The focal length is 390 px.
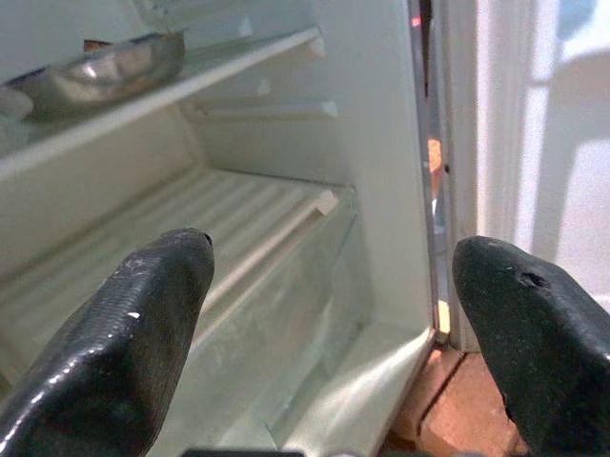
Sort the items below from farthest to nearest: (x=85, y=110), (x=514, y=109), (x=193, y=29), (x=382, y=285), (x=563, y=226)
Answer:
(x=382, y=285), (x=193, y=29), (x=563, y=226), (x=514, y=109), (x=85, y=110)

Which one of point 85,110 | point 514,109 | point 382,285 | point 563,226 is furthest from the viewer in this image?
point 382,285

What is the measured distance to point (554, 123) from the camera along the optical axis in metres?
0.327

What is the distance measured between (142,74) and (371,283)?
1.274ft

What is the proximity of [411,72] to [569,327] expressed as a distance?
33.9cm

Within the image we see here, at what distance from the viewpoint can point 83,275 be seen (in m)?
0.386

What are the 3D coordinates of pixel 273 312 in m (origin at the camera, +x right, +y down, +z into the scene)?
(-0.034, 0.085, 0.387)

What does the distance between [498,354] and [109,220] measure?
482 millimetres

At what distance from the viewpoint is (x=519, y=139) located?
13.33 inches

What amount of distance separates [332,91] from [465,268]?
1.132 ft

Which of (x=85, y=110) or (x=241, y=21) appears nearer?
(x=85, y=110)

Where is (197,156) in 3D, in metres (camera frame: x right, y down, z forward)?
(-0.162, -0.106, 0.576)

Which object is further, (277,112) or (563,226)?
(277,112)

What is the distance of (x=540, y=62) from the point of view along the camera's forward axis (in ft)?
0.981

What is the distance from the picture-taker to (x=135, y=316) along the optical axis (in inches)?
2.41

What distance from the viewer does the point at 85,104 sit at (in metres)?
0.259

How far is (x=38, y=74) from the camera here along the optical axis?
0.791 feet

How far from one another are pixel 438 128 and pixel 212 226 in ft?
0.826

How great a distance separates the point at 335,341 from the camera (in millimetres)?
508

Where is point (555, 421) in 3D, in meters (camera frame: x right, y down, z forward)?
(0.042, 0.033, 0.065)

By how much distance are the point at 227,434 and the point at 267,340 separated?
9.4cm

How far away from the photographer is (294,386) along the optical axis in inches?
17.74

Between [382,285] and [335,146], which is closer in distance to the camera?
[335,146]
